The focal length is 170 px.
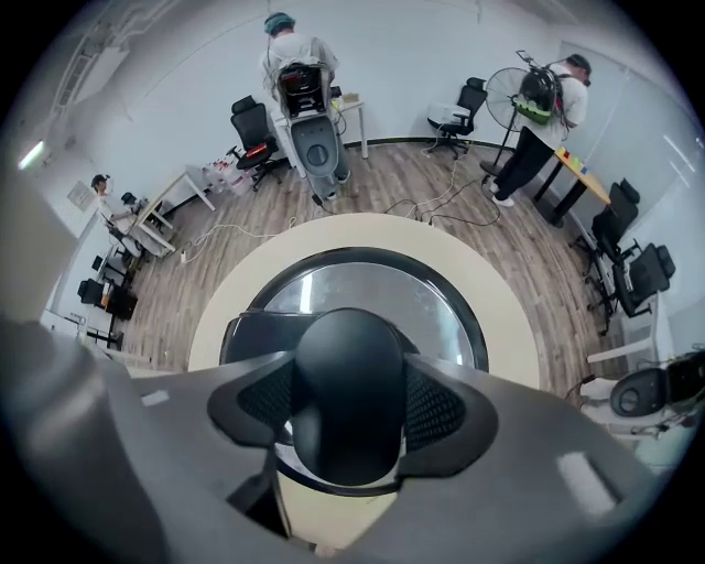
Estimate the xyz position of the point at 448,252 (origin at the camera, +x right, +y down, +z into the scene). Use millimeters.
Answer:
(289, -70, 449)

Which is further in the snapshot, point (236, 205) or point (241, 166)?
point (236, 205)

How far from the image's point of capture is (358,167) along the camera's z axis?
1965 mm

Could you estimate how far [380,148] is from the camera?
217.3 centimetres

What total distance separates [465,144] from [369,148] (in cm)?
174.3

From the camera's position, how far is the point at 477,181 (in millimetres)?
1657

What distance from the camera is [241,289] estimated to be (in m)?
0.478

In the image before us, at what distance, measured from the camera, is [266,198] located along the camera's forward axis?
6.522 ft

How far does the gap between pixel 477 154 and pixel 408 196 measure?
6.183ft

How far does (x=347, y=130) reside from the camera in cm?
205.1

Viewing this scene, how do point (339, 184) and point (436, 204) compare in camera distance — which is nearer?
point (436, 204)

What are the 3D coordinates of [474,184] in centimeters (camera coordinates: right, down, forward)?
(152.6, -114.1, 163.1)

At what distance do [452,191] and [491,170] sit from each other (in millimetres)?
979

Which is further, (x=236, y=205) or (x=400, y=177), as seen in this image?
(x=236, y=205)

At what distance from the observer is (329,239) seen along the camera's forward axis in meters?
0.524

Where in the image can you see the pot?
[375, 292]

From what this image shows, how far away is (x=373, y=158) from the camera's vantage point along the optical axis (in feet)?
6.728

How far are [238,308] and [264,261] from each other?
0.569 ft
